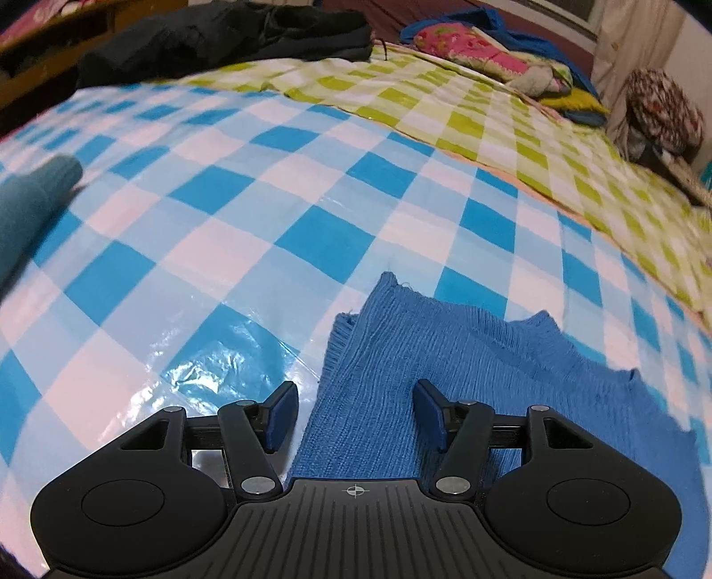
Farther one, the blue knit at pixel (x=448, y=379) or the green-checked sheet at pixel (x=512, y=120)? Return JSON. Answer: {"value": "green-checked sheet"}
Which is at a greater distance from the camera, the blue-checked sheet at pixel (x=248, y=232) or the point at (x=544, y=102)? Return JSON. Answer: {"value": "point at (x=544, y=102)"}
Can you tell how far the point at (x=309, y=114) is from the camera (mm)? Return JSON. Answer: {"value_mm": 351}
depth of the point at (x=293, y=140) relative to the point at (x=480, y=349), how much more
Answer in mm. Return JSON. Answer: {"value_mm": 124}
